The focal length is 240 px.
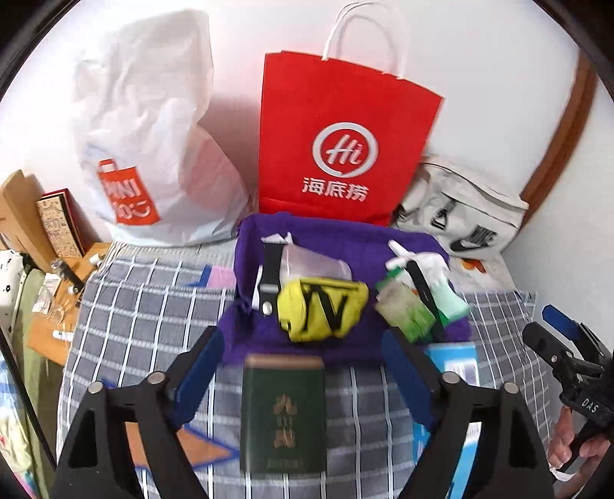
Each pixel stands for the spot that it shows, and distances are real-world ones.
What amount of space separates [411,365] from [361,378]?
0.714 ft

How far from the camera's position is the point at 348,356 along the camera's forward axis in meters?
0.252

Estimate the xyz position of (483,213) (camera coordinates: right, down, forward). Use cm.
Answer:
(34.4, -10.1, 34.7)

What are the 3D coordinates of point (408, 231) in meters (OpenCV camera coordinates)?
(0.188, -0.062, 0.388)

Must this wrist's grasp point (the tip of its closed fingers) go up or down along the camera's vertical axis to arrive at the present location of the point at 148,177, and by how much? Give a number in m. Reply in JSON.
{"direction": "up", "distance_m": 0.130}

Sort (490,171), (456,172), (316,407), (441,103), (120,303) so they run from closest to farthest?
(316,407)
(441,103)
(120,303)
(456,172)
(490,171)

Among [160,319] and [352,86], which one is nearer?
[352,86]

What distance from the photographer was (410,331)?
28.8cm

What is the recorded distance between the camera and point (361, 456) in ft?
0.682

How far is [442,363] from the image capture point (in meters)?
0.232

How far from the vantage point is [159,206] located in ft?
0.775

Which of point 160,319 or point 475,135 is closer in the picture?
point 160,319

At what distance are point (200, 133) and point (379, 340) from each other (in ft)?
1.125

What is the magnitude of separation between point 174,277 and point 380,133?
0.344 m

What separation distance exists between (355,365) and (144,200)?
0.329 meters

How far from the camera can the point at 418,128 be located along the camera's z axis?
9.66 inches

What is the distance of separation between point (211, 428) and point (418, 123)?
44.6cm

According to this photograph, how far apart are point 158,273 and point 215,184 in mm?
155

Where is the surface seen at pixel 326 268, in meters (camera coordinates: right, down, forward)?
(0.030, 0.003, 0.307)

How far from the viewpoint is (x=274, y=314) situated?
268 mm

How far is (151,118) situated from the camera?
0.517ft

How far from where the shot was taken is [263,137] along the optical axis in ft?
0.889

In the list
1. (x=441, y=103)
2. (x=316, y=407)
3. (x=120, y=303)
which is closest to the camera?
(x=316, y=407)

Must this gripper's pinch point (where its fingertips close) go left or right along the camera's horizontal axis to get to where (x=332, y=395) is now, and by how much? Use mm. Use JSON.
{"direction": "right", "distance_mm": 35}

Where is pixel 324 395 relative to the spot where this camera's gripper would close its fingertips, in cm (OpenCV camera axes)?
(2.0, 8.7, 7.0)

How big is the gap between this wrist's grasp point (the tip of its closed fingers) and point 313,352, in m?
0.134

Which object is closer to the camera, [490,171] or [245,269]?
[245,269]
